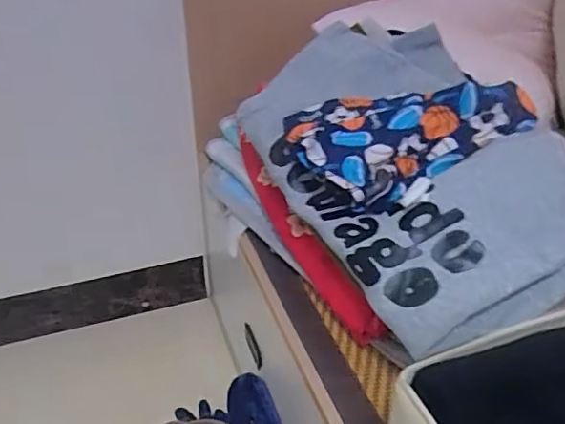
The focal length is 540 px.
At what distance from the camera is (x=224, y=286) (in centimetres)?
125.3

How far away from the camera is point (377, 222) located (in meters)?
0.564

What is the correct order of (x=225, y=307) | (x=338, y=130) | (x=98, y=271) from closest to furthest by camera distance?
(x=338, y=130)
(x=98, y=271)
(x=225, y=307)

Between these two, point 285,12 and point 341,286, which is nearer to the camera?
point 341,286

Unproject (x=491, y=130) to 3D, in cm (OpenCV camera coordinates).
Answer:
(22.4, -8.8, 59.3)

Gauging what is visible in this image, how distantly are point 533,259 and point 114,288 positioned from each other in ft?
2.923

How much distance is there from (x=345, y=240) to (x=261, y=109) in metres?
0.233

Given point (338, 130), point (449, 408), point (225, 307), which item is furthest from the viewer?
point (225, 307)

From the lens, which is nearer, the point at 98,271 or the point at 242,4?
the point at 242,4

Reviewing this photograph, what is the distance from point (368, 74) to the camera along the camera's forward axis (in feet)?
2.278

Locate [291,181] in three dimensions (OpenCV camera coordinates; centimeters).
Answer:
(1.1, -3.6, 64.8)

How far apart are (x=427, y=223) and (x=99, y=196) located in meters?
0.626

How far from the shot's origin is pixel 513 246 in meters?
0.499

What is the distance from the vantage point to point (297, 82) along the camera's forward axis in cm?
69.0

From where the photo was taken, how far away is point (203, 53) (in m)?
0.783

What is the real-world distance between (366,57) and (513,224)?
0.296 metres

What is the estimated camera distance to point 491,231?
0.511 m

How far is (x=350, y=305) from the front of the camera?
0.614m

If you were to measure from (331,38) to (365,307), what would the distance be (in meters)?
0.340

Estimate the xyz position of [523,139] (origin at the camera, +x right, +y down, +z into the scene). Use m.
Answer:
(0.242, -0.073, 0.556)

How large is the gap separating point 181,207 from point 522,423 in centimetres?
78.5

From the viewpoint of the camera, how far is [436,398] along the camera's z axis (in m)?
0.373

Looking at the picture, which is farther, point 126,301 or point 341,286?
point 126,301
